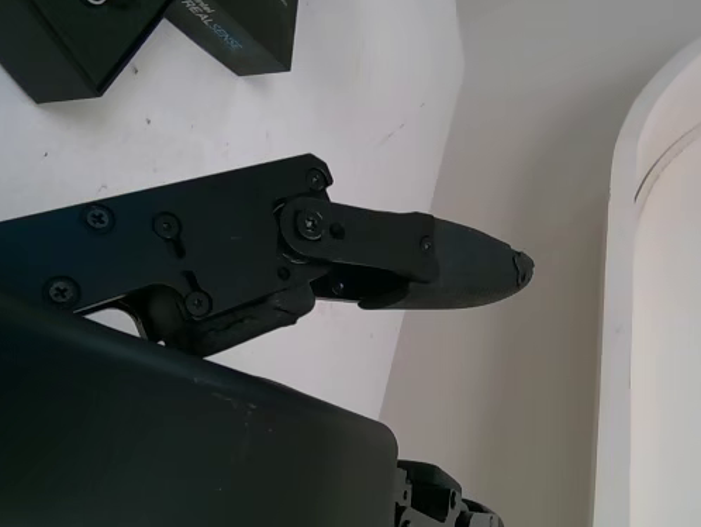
Prompt: Find any box and give the pixel. If something is missing from the image, reply unknown.
Response: (49, 20)

Prompt: Could you estimate how far the spot at (62, 164) is from the camera (cm)? Leave out the unit.
Response: 25.2

Prompt: How far does the camera sit from the spot at (534, 316) (cm)? Leave out the unit.
Response: 95.2

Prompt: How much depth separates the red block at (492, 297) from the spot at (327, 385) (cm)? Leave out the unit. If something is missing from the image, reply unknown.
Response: unknown

